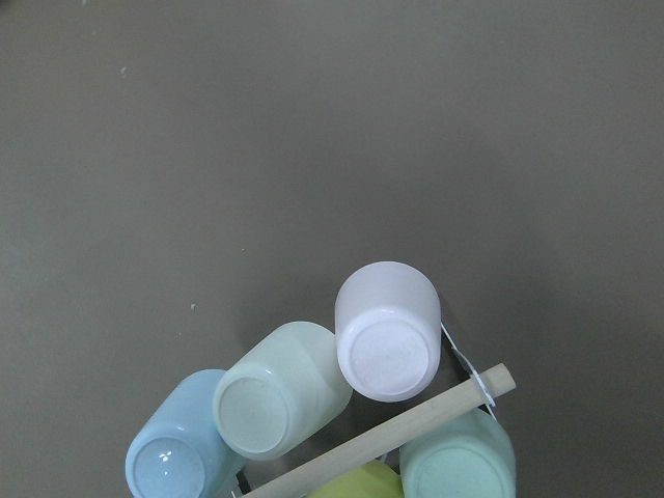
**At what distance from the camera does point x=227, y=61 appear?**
Approx. 0.479 metres.

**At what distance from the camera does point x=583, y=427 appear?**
Approx. 0.370 metres.

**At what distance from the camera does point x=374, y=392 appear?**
Approx. 0.253 metres.

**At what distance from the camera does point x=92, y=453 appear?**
Approx. 0.470 metres.

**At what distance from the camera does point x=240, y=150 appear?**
Approx. 0.465 metres.

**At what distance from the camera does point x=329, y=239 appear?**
Approx. 0.434 metres.

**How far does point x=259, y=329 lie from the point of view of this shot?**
Approx. 0.441 metres.

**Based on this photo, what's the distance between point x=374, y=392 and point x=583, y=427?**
Approx. 0.217 metres.

